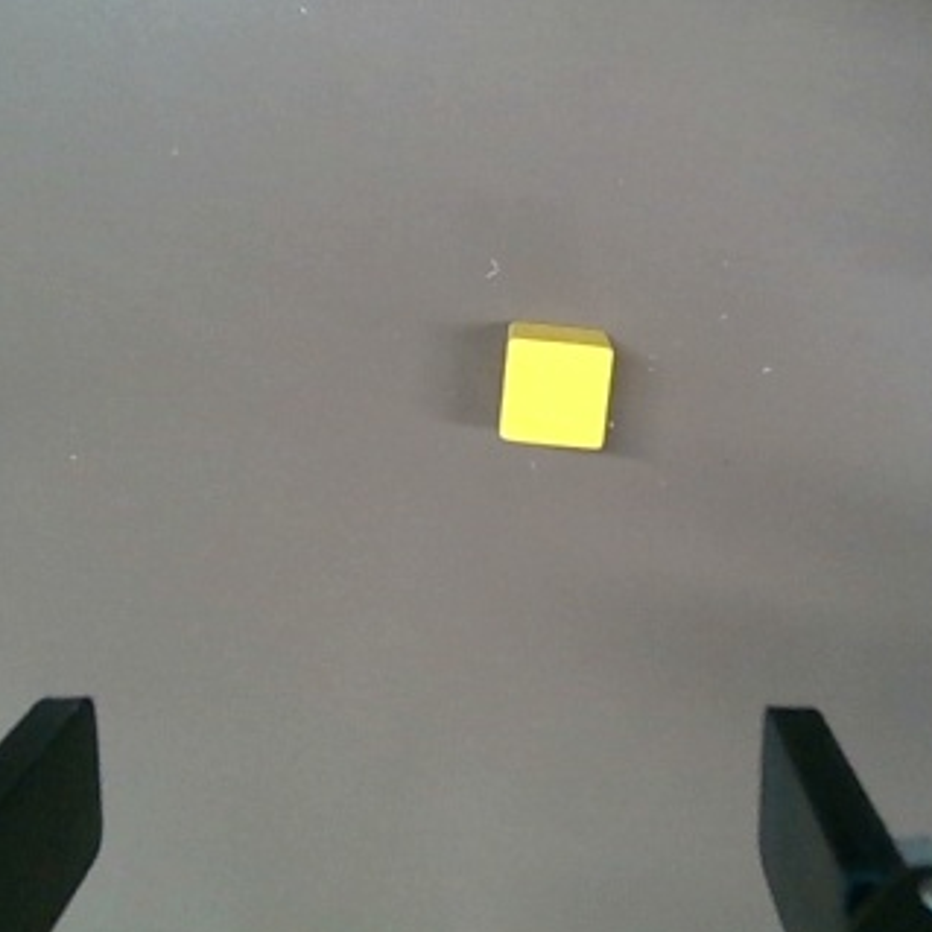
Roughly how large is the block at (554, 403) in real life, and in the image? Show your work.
True size ≈ 5.8 cm
Opposite edges: (551, 446), (562, 327)
Size in pixels = √((562 − 551)² + (446 − 327)²) = 120 px
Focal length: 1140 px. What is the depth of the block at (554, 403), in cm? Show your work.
Distance from the camera = focal length × true size / size in pixels = 1140 × 5.8 / 120 = 55.1 cm
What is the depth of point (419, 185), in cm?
56.8
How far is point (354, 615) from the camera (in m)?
0.607
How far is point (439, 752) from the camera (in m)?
0.618
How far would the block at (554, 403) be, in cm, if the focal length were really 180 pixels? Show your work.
Distance from the camera = focal length × true size / size in pixels = 180 × 5.8 / 120 = 8.7 cm
